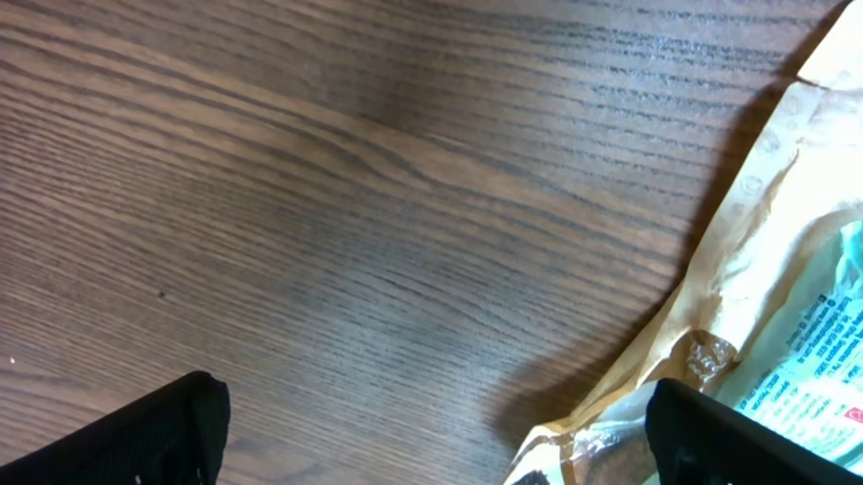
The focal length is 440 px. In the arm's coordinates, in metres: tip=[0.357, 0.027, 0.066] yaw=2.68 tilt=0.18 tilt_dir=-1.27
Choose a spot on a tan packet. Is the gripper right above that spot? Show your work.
Tan packet: pixel (792, 200)
Spot straight below the gripper: (455, 271)
Error right in the picture: about 0.094 m
Error up in the picture: about 0.037 m
Picture right, in the arm's axes = (cos(yaw), sin(yaw)) = (cos(2.68), sin(2.68)) = (-0.895, 0.445)
Picture up, in the arm's axes = (-sin(yaw), cos(yaw)) = (-0.445, -0.895)
Move = error right * picture right + error up * picture up = 0.094 * (-0.895, 0.445) + 0.037 * (-0.445, -0.895) = (-0.101, 0.009) m
Target = tip + move = (0.357, 0.027) + (-0.101, 0.009) = (0.256, 0.036) m
Distance to move = sqrt((-0.101)^2 + 0.009^2) = 0.101 m
Lined up (within 0.02 m)? 0.101 >= 0.02, so no
